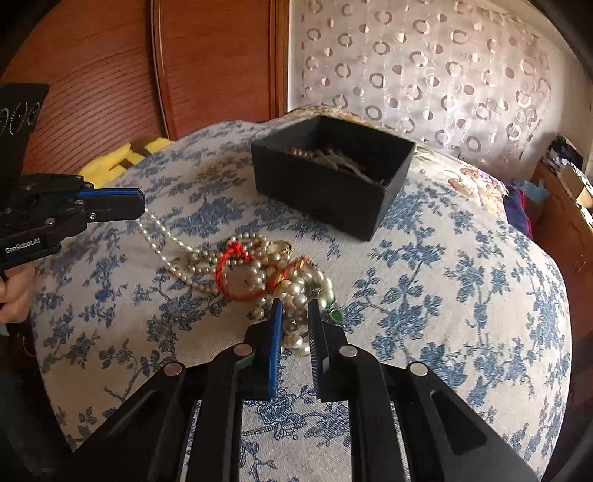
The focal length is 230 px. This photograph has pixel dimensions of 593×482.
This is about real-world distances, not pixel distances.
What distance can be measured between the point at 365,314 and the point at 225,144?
32.2 centimetres

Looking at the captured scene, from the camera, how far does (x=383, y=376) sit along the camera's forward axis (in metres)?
0.069

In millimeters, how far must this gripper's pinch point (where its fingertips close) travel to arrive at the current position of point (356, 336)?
43

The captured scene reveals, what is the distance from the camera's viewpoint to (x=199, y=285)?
0.159 meters

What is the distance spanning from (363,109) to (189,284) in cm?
216.3

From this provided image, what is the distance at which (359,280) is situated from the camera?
16.3 cm

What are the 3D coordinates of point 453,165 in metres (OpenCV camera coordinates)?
(0.842, -0.454, 0.942)

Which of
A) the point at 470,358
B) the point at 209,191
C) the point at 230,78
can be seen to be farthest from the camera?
the point at 230,78

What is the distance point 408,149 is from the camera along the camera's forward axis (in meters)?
0.213

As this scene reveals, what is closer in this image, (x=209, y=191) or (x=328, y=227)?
(x=328, y=227)

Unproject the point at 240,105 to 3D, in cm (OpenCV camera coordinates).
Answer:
(-28.8, -75.7, 99.3)

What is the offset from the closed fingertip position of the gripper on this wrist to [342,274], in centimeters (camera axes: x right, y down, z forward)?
(3.4, -1.9, 3.8)

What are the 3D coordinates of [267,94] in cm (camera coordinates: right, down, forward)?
(-16.7, -91.2, 110.7)

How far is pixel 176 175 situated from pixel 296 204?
0.182 m

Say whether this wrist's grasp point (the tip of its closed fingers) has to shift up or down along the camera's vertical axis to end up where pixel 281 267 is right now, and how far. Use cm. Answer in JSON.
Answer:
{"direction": "up", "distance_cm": 2.5}

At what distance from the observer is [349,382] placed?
6.9cm

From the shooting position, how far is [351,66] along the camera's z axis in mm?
1486

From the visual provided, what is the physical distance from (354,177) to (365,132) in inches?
4.99

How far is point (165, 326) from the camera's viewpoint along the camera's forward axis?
13.6cm

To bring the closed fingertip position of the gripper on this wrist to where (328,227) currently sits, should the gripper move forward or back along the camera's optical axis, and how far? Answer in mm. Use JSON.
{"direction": "forward", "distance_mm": 71}

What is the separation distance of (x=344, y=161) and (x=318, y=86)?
2.148 meters

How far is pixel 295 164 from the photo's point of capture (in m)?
0.177

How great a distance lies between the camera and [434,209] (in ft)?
0.728

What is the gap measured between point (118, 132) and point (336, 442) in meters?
0.989

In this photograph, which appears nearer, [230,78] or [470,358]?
[470,358]

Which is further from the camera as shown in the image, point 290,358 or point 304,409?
point 290,358

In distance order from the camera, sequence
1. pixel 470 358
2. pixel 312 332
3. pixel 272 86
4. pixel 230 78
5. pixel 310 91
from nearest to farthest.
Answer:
pixel 312 332 → pixel 470 358 → pixel 230 78 → pixel 272 86 → pixel 310 91
